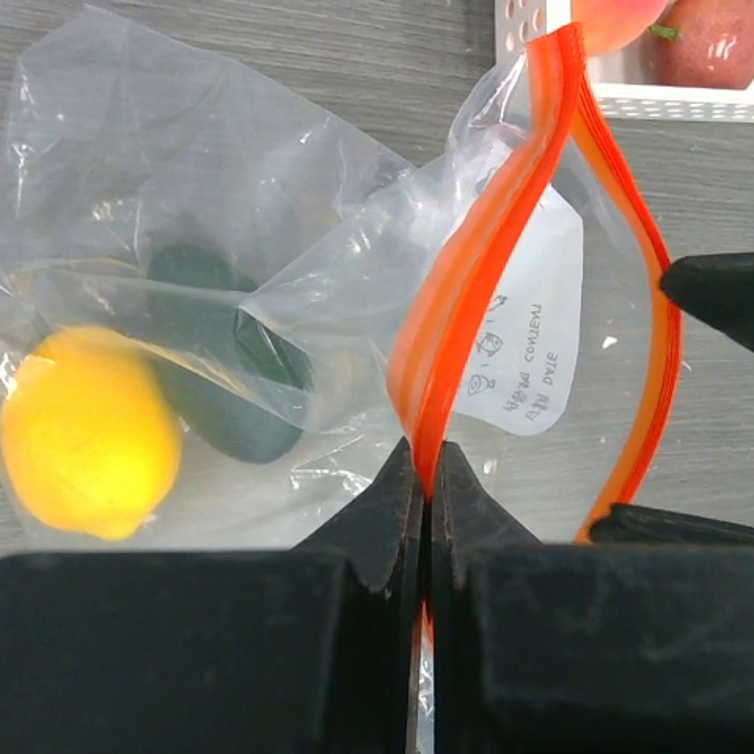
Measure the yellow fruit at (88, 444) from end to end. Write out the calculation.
Actual size ≈ 8.6 cm
Endpoints: (69, 530), (113, 334)
Size in the image = √((113 − 69)² + (530 − 334)²) = 201 px
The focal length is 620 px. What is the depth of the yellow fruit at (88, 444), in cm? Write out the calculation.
Distance = focal length × actual size / size in the image = 620 × 8.6 / 201 = 26.5 cm
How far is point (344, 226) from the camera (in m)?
0.31
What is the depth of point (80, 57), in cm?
26.3
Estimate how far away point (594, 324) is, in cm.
37.6
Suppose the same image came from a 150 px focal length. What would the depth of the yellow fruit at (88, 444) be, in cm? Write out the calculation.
Distance = focal length × actual size / size in the image = 150 × 8.6 / 201 = 6.4 cm
